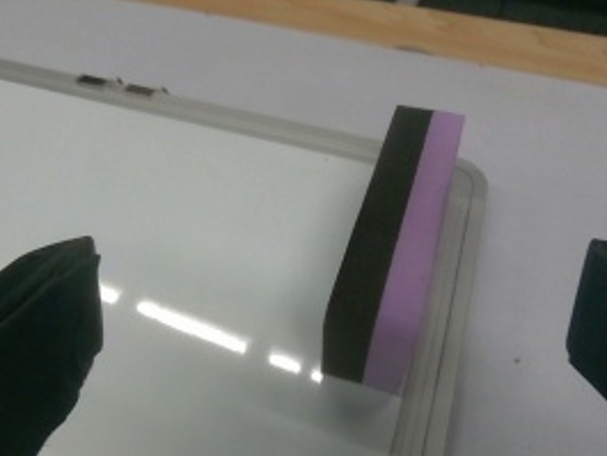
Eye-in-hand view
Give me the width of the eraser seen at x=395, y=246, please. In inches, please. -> 1.1 inches
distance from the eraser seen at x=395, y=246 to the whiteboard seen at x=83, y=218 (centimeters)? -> 15.3 centimeters
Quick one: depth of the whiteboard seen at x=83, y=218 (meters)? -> 0.239 meters
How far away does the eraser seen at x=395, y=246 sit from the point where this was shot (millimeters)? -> 163 millimeters
